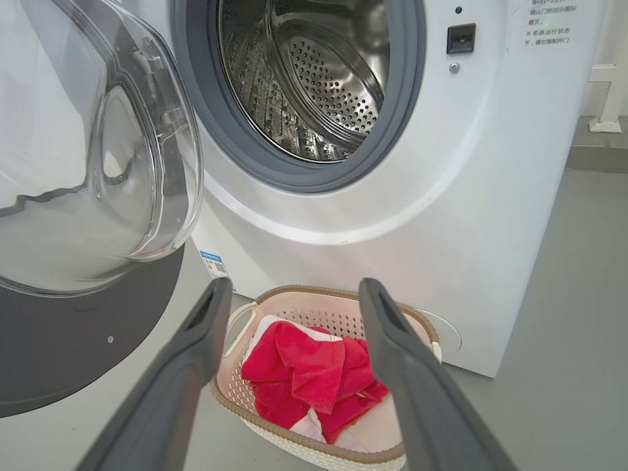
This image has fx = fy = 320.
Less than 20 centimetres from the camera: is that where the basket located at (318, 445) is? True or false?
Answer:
false
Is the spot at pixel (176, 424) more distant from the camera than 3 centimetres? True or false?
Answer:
true
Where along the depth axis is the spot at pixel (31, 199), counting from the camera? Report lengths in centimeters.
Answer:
22
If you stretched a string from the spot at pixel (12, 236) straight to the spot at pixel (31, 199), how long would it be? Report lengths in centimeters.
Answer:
3
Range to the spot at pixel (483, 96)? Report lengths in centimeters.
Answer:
32
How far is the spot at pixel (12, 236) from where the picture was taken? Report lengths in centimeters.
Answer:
21
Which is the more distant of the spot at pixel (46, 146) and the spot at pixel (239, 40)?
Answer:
spot at pixel (239, 40)
